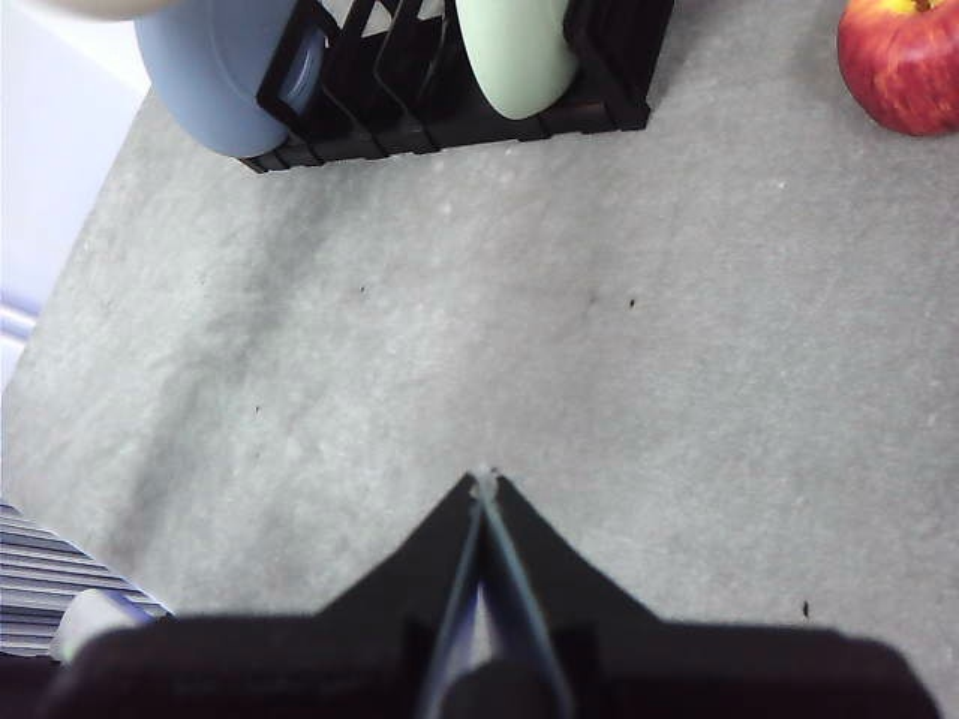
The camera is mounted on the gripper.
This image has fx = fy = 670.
Input: Going by the picture from the wrist, should the gripper shift up or shift down to point at the apple at pixel (896,44)?
A: up
B: down
Output: A
Input: Which way and how far, on each of its three axes, should the hand travel to reach the rack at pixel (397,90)?
A: left by 0.062 m / up by 0.075 m / forward by 0.379 m
B: right by 0.062 m / down by 0.075 m / forward by 0.379 m
C: right by 0.062 m / up by 0.075 m / forward by 0.379 m
D: left by 0.062 m / down by 0.075 m / forward by 0.379 m
Output: A
Input: How deep is the apple at pixel (896,44) relative to the fingertips, in the gripper's pointing direction?
A: 0.248 m
B: 0.352 m
C: 0.174 m
Output: C
